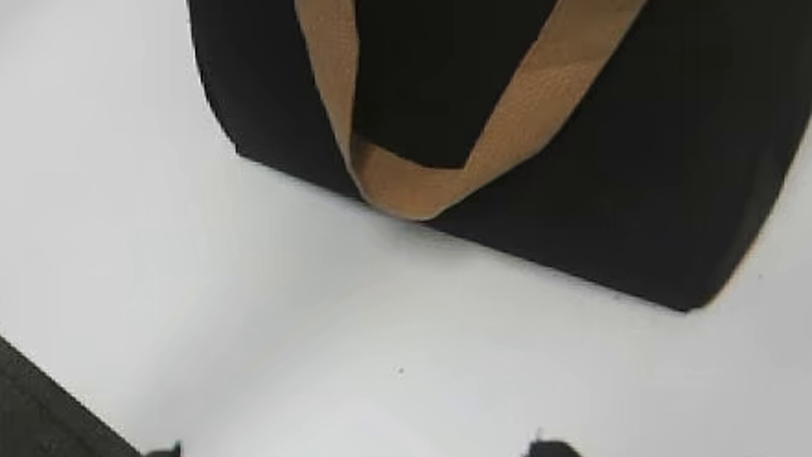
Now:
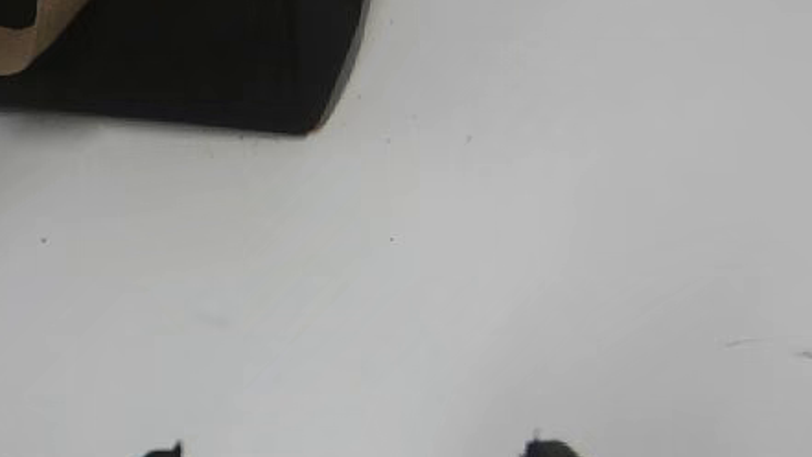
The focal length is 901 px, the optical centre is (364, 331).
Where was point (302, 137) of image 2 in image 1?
[683, 311]
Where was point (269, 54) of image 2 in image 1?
[682, 249]
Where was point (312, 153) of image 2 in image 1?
[691, 335]
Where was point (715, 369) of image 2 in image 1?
out of view
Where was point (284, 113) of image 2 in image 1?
[674, 292]
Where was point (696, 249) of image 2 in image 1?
out of view
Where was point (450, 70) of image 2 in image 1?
out of view
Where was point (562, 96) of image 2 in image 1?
out of view
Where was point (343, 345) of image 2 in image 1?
out of view
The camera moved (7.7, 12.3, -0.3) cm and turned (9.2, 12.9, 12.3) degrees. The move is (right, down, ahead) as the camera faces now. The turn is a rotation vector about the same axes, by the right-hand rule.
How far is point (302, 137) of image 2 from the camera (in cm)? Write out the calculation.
Match in image 1: (683, 311)
Lens distortion: small
Corrected for the turn = (683, 311) rotated by (-9.2, -12.9, -12.3) degrees = (474, 410)
Shift in y = 410 - 137 = 273 px
Pixels from centre = 410 - 331 = 79 px
Depth = (focal length * move down - pixels from centre * move ahead) / shift = (901 * 12.3 - 79 * (-0.3)) / 273 = (11082.3 - (-23.7)) / 273 = 11106 / 273 = 40.7 cm
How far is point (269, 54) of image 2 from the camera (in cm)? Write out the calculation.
Match in image 1: (682, 249)
Lens distortion: small
Corrected for the turn = (682, 249) rotated by (-9.2, -12.9, -12.3) degrees = (459, 353)
Shift in y = 353 - 54 = 299 px
Pixels from centre = 353 - 331 = 22 px
Depth = (focal length * move down - pixels from centre * move ahead) / shift = (901 * 12.3 - 22 * (-0.3)) / 299 = (11082.3 - (-6.6)) / 299 = 11088.9 / 299 = 37.1 cm
